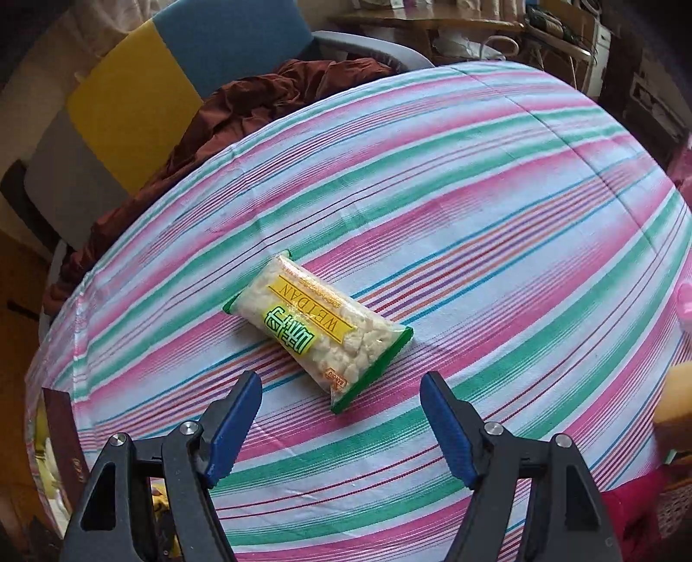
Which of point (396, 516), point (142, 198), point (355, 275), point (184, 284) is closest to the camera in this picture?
point (396, 516)

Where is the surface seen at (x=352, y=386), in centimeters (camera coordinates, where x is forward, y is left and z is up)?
(13.3, -0.7, -4.4)

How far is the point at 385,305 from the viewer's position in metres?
0.16

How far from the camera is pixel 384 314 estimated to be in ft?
0.52

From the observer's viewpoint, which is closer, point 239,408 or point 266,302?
point 239,408

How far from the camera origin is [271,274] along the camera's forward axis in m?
0.16

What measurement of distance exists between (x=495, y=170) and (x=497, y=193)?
0.087ft

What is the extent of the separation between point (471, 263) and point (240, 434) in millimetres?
157

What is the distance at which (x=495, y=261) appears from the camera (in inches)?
5.89

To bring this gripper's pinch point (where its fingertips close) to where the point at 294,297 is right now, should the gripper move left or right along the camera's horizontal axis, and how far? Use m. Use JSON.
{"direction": "left", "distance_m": 0.028}

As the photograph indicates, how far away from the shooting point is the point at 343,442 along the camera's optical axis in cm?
13.5

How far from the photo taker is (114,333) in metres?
0.22

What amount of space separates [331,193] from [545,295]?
175mm

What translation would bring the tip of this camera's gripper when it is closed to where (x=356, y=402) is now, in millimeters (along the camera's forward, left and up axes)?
(13, -8, -20)

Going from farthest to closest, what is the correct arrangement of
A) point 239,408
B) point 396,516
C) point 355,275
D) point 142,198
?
point 142,198 > point 355,275 > point 396,516 > point 239,408

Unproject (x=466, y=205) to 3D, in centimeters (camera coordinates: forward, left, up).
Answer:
(16.8, -9.2, 7.0)

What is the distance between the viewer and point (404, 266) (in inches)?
6.49

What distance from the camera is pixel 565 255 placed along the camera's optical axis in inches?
5.34

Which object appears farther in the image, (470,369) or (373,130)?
(373,130)

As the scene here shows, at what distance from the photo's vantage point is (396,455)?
0.412 ft

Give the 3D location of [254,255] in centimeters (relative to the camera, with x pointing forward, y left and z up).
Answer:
(19.8, 6.6, 3.6)

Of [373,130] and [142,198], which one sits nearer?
[373,130]

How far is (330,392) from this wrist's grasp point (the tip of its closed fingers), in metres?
0.01

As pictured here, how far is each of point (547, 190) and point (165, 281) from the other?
0.35m

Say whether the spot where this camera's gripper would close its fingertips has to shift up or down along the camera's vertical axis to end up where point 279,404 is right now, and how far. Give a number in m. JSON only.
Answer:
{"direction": "down", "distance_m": 0.027}

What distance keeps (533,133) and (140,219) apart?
498 mm
